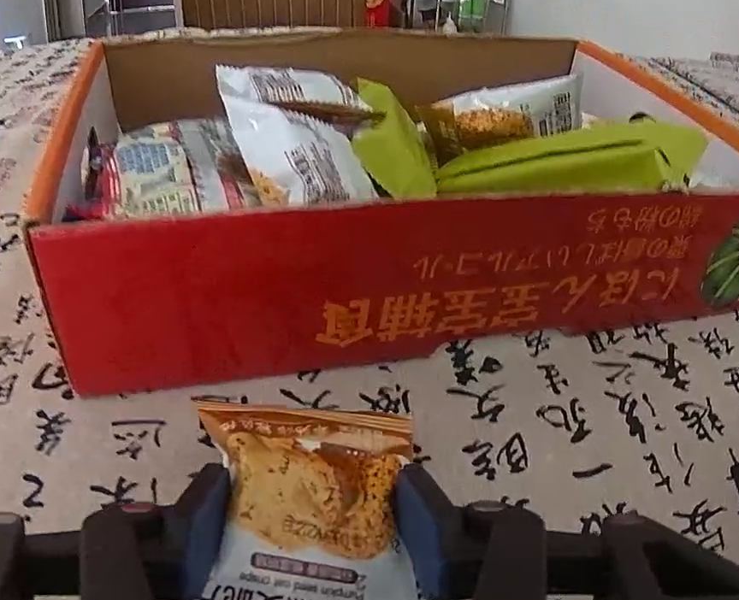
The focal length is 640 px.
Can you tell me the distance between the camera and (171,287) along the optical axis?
182 mm

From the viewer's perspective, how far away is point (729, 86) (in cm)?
62.8

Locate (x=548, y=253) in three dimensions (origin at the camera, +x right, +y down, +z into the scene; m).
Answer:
(0.061, -0.016, 0.213)

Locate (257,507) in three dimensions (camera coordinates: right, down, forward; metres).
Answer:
(-0.024, 0.046, 0.134)

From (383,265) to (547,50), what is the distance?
288 mm

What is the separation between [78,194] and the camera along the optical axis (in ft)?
0.73

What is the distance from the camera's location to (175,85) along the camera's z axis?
353 millimetres

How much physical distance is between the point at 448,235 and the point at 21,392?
0.510ft

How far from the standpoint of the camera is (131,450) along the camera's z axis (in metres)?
0.19

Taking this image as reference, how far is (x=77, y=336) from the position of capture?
0.18 meters

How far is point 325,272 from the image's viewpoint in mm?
193

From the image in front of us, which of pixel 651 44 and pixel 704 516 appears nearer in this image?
pixel 704 516

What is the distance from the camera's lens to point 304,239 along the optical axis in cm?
18.3

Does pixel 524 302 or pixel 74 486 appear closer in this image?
pixel 74 486

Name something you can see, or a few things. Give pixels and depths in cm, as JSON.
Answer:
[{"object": "orange-topped oat crisp packet", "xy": [311, 496], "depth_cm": 13.7}, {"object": "open red cardboard box", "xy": [414, 273], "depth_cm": 20.3}]

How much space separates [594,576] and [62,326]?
6.36 inches

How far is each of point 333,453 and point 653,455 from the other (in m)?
0.12

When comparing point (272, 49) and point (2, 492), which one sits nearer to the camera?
point (2, 492)
